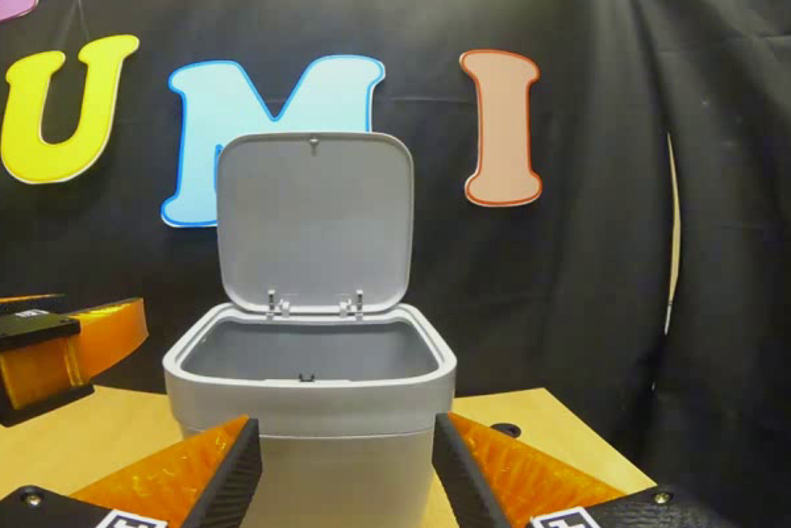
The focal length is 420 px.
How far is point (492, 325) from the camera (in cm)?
67.3
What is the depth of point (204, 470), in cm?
10.3
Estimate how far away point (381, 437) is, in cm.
22.2
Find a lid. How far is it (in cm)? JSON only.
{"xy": [316, 186], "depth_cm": 38.0}
